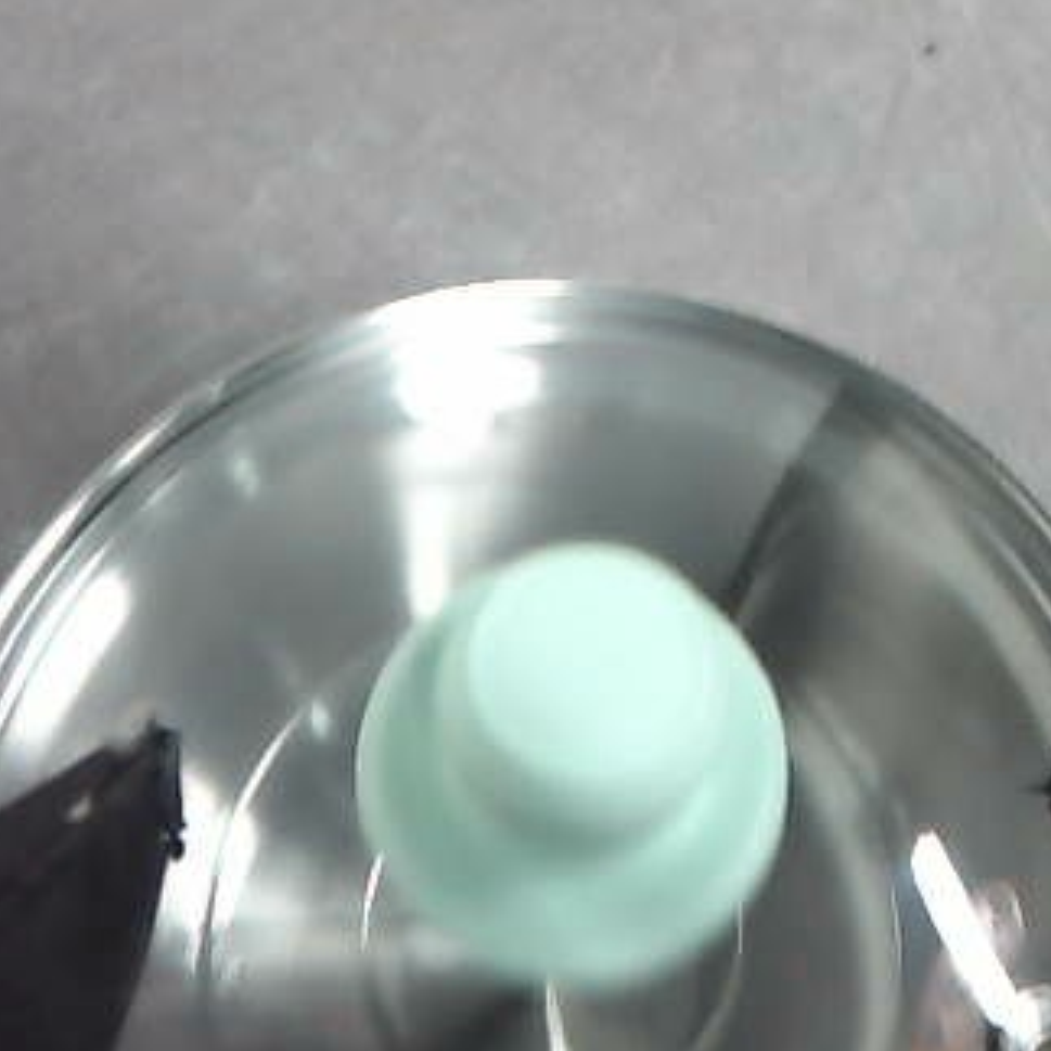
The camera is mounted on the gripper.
the knob grasp width (inches): 1.9
depth of the lid (inches): 8.5
